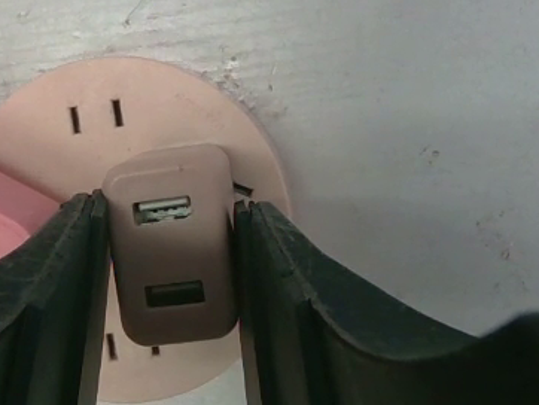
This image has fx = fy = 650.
> If your eyes travel down the frame, which of the plug or the round socket is the final one they meet?
The plug
> If this photo were printed on thin paper, held up to a light and viewed from the back, on which side would the round socket be: right or left?
Right
